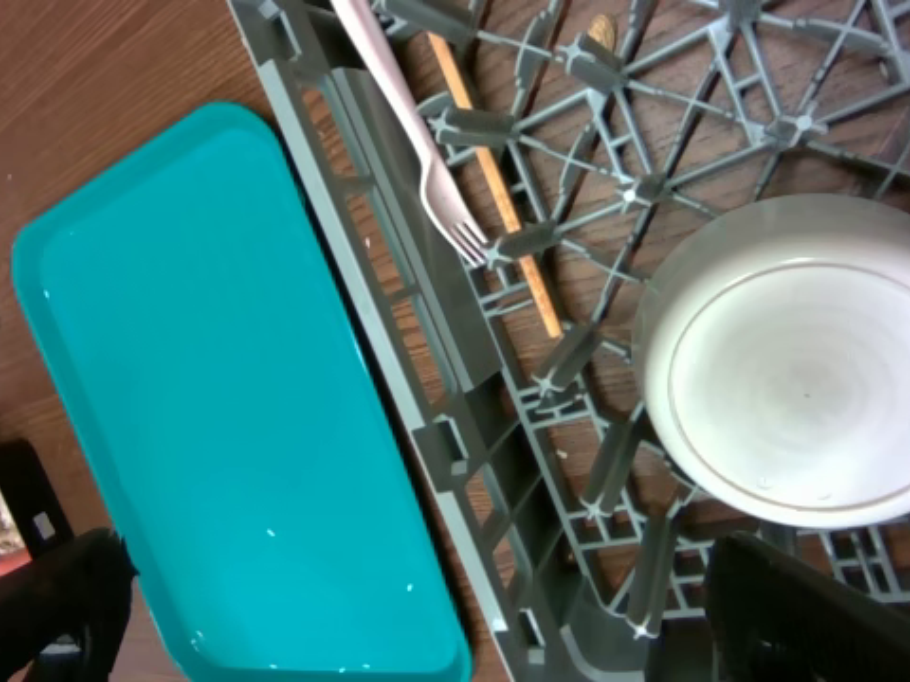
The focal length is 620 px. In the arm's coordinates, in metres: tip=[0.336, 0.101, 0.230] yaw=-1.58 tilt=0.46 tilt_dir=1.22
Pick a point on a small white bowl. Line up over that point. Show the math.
Small white bowl: pixel (821, 368)
Going straight down, the gripper lands at: (625, 293)
Offset right in the picture: about 0.070 m
Offset up in the picture: about 0.000 m
Picture right, in the arm's axes = (cos(yaw), sin(yaw)) = (cos(-1.58), sin(-1.58)) = (-0.009, -1.000)
Picture up, in the arm's axes = (-sin(yaw), cos(yaw)) = (1.000, -0.009)
Move = offset right * picture right + offset up * picture up = 0.070 * (-0.009, -1.000) + 0.000 * (1.000, -0.009) = (-0.001, -0.070) m
Target = tip + move = (0.336, 0.101) + (-0.001, -0.070) = (0.335, 0.031) m
Distance to move = sqrt((-0.001)^2 + (-0.070)^2) = 0.070 m
Lined up already (within 0.02 m)? 0.070 >= 0.02, so no
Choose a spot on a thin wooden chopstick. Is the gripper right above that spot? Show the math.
Thin wooden chopstick: pixel (442, 48)
Going straight down, the gripper lands at: (625, 293)
Offset right in the picture: about -0.086 m
Offset up in the picture: about 0.110 m
Picture right, in the arm's axes = (cos(yaw), sin(yaw)) = (cos(-1.58), sin(-1.58)) = (-0.009, -1.000)
Picture up, in the arm's axes = (-sin(yaw), cos(yaw)) = (1.000, -0.009)
Move = offset right * picture right + offset up * picture up = -0.086 * (-0.009, -1.000) + 0.110 * (1.000, -0.009) = (0.111, 0.085) m
Target = tip + move = (0.336, 0.101) + (0.111, 0.085) = (0.447, 0.186) m
Distance to move = sqrt(0.111^2 + 0.085^2) = 0.140 m
Lined up (within 0.02 m)? 0.140 >= 0.02, so no
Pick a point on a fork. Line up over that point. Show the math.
Fork: pixel (446, 207)
Going straight down, the gripper lands at: (625, 293)
Offset right in the picture: about -0.086 m
Offset up in the picture: about 0.038 m
Picture right, in the arm's axes = (cos(yaw), sin(yaw)) = (cos(-1.58), sin(-1.58)) = (-0.009, -1.000)
Picture up, in the arm's axes = (-sin(yaw), cos(yaw)) = (1.000, -0.009)
Move = offset right * picture right + offset up * picture up = -0.086 * (-0.009, -1.000) + 0.038 * (1.000, -0.009) = (0.039, 0.086) m
Target = tip + move = (0.336, 0.101) + (0.039, 0.086) = (0.375, 0.187) m
Distance to move = sqrt(0.039^2 + 0.086^2) = 0.094 m
Lined up already (within 0.02 m)? 0.094 >= 0.02, so no
